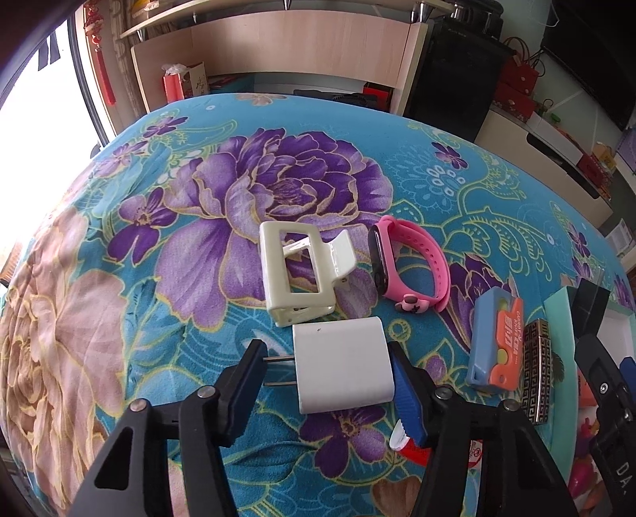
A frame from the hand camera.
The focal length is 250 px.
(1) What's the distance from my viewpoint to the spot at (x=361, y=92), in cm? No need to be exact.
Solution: 109
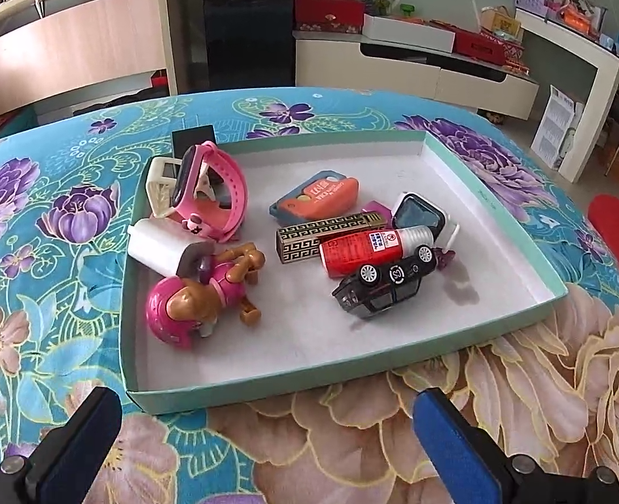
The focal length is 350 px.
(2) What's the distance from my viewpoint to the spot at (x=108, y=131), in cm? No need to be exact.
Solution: 38
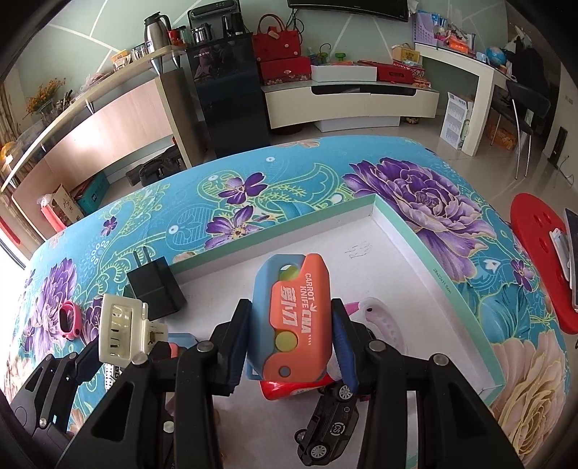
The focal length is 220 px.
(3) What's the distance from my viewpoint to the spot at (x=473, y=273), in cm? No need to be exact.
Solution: 17
